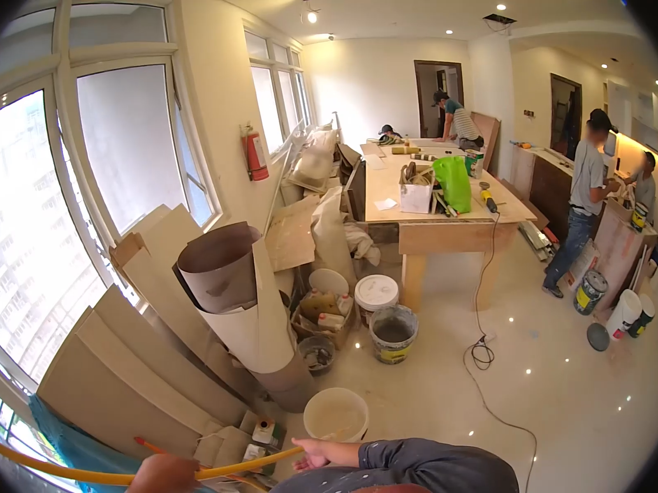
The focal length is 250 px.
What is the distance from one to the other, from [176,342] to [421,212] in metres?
1.527

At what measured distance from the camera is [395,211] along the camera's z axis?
1.517 m

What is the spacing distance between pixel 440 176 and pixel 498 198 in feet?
1.414

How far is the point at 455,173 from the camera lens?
1265 mm

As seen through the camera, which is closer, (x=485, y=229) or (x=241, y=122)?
(x=485, y=229)

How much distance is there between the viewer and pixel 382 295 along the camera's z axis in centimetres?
160.7

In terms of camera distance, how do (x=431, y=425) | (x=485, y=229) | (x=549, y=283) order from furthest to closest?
(x=549, y=283)
(x=485, y=229)
(x=431, y=425)

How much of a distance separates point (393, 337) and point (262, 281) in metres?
1.087

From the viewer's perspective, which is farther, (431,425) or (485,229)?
(485,229)

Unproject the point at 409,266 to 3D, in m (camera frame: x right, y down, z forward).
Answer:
(0.501, 0.126, 1.508)

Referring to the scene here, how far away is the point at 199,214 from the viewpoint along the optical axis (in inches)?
60.86

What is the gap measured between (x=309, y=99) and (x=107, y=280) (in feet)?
14.203

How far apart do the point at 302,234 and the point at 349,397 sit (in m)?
1.106

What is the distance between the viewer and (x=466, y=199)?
52.18 inches

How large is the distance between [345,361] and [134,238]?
144.1cm

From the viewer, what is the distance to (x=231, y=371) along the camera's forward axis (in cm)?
126.5

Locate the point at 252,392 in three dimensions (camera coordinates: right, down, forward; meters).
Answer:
(-0.528, 1.020, 1.493)

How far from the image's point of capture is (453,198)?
1.377 metres

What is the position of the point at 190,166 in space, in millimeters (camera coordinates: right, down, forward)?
(-877, -513, 1369)

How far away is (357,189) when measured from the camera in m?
2.621

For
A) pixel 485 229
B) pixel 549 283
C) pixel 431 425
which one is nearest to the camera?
pixel 431 425

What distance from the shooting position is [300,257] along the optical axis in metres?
1.665
